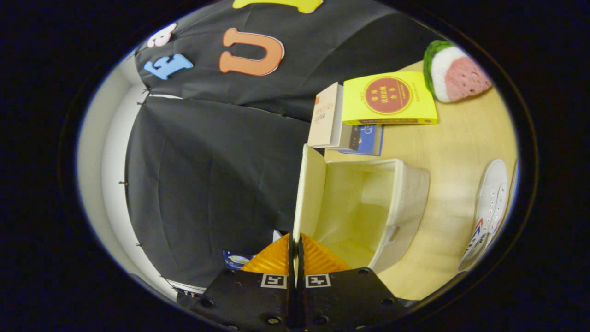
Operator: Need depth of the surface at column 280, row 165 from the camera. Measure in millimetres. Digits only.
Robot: 954
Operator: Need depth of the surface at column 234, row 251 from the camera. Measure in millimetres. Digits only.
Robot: 866
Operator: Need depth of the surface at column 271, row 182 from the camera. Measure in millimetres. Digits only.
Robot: 948
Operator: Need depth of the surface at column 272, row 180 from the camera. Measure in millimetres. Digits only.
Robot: 948
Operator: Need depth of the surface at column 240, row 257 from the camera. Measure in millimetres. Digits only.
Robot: 808
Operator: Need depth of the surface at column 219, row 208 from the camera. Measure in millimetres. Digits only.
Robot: 849
